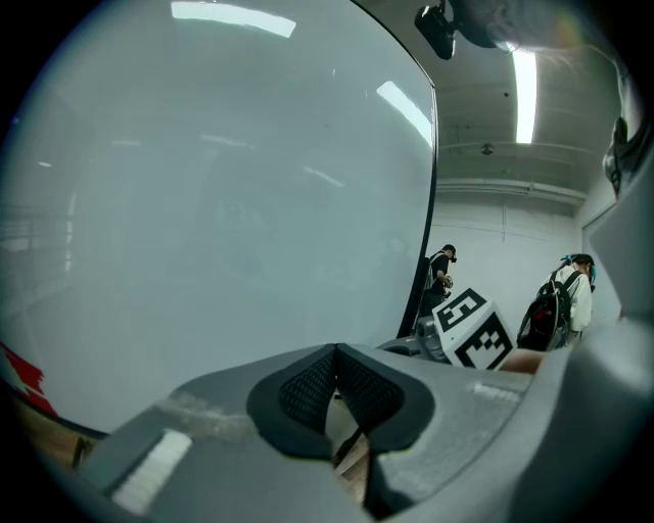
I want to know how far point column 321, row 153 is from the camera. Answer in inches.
5.4 inches
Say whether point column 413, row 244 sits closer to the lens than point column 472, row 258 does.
Yes
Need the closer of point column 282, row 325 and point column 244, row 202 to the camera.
Point column 244, row 202
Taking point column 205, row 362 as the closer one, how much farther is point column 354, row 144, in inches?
2.0 inches
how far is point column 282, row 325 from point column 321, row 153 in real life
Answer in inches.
7.1 inches
